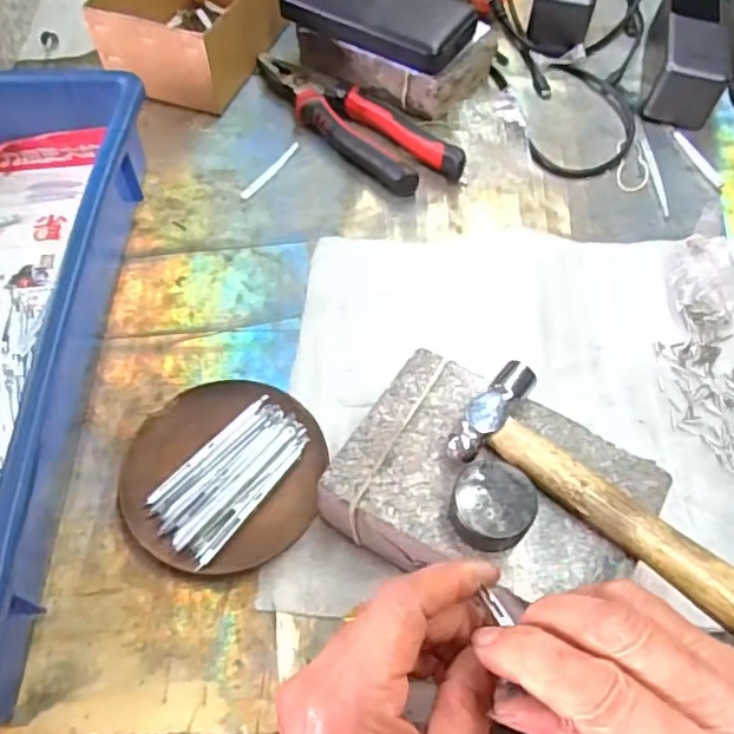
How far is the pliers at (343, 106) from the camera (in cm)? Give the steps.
Opposite edges: (255, 62), (460, 181)
True size parallel to the image plane ~ 19.6 cm
Size in pixels = sqrt((460 - 255)**2 + (181 - 62)**2) = 237 px
Focal length ~ 660 px
Depth = focal length * true size / size in pixels = 660 * 19.6 / 237 = 54.6 cm
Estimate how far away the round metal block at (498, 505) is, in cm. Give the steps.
Opposite edges: (492, 458), (492, 552)
True size parallel to the image plane ~ 4.4 cm
Size in pixels = 552 - 458 = 94 px
Depth = focal length * true size / size in pixels = 660 * 4.4 / 94 = 30.9 cm
